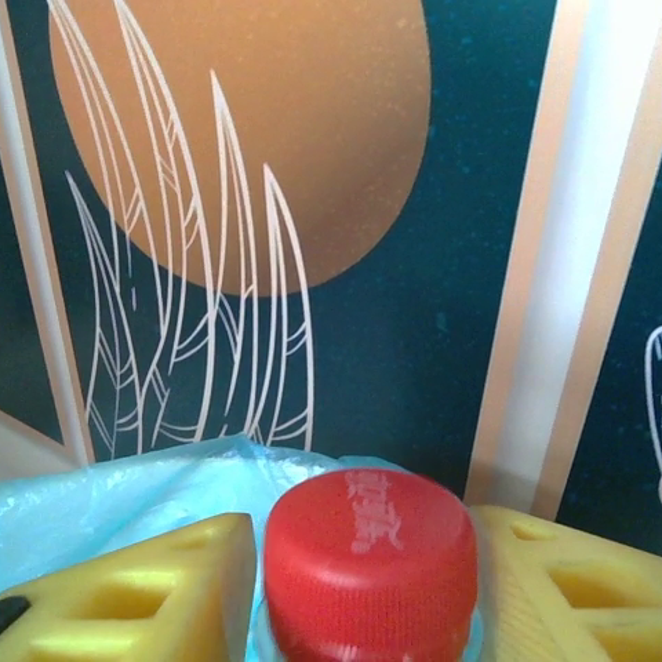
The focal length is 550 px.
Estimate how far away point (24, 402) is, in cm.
48.6
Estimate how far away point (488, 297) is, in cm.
22.6
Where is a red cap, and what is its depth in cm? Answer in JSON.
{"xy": [371, 552], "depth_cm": 6.8}
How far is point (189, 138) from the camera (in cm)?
27.7
